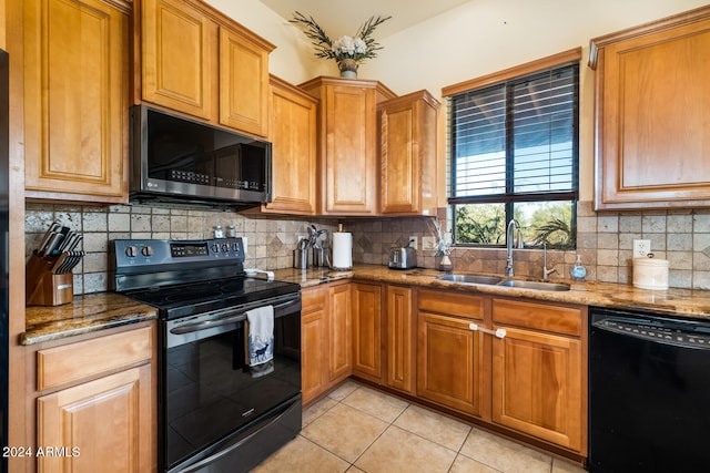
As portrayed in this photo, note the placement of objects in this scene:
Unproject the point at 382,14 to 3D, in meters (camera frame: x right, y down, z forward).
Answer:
(0.24, -1.93, 2.69)

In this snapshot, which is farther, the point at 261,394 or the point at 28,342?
the point at 261,394

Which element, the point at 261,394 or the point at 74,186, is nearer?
the point at 74,186

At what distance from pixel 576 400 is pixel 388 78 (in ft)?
9.39

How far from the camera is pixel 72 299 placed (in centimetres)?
137

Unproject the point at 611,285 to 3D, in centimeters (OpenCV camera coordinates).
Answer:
(158, 30, 190)

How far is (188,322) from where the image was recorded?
1.35 meters

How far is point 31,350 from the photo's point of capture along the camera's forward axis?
1003mm

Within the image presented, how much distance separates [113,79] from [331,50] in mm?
1713

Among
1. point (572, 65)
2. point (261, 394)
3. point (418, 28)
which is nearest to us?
point (261, 394)

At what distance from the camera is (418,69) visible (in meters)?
2.79

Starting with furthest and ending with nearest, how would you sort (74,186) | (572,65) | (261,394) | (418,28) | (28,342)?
1. (418,28)
2. (572,65)
3. (261,394)
4. (74,186)
5. (28,342)

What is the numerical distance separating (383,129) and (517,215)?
127 centimetres

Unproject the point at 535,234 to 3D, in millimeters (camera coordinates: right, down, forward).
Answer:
(1340, -16, 2297)

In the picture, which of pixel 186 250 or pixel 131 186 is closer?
pixel 131 186

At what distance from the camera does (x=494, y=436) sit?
1.87 meters

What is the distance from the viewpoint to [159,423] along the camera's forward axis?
4.27 ft

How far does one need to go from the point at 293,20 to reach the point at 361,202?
1765mm

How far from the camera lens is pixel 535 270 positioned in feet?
7.30

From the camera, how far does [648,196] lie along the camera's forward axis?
1.64 m

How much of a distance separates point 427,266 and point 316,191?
115 centimetres

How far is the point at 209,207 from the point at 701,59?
2.85 metres

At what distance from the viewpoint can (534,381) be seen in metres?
1.71
